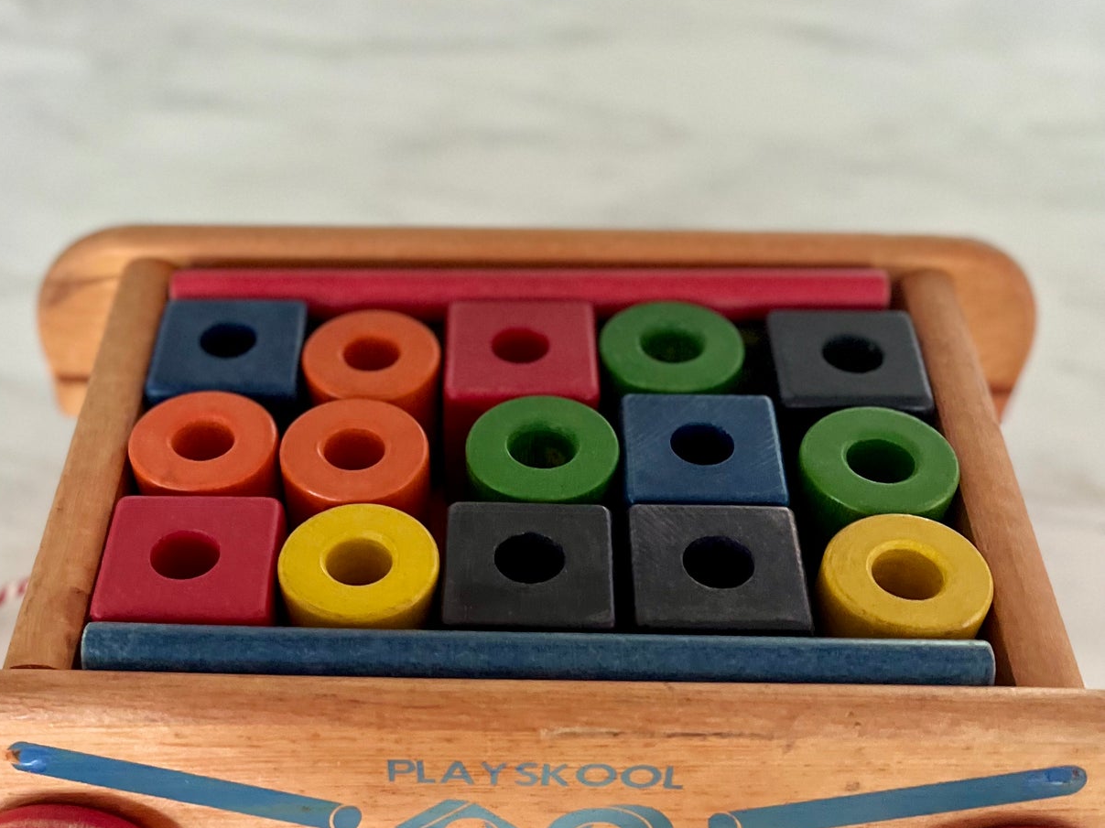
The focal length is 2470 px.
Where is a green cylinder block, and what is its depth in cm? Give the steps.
Location: (874, 467)
Edge pixels: (798, 467), (958, 467)
Span in pixels = 958 - 798 = 160 px
Actual span ~ 3.6 cm
Distance from the camera = focal length * actual span / span in pixels = 2470 * 3.6 / 160 = 55.6 cm
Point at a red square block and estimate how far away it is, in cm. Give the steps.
Location: (190, 560)
Edge pixels: (94, 583), (282, 540)
Span in pixels = sqrt((282 - 94)**2 + (583 - 540)**2) = 193 px
Actual span ~ 4.2 cm
Distance from the camera = focal length * actual span / span in pixels = 2470 * 4.2 / 193 = 53.8 cm
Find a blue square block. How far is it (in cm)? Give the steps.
Location: (231, 349)
Edge pixels: (155, 351), (299, 347)
Span in pixels = sqrt((299 - 155)**2 + (351 - 347)**2) = 144 px
Actual span ~ 3.5 cm
Distance from the camera = focal length * actual span / span in pixels = 2470 * 3.5 / 144 = 60.0 cm
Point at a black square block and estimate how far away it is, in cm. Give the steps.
Location: (718, 570)
Edge pixels: (633, 553), (806, 586)
Span in pixels = sqrt((806 - 633)**2 + (586 - 553)**2) = 176 px
Actual span ~ 3.8 cm
Distance from the camera = focal length * actual span / span in pixels = 2470 * 3.8 / 176 = 53.3 cm
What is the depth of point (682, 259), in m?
0.614
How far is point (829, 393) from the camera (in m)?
0.576
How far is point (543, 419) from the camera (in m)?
0.570
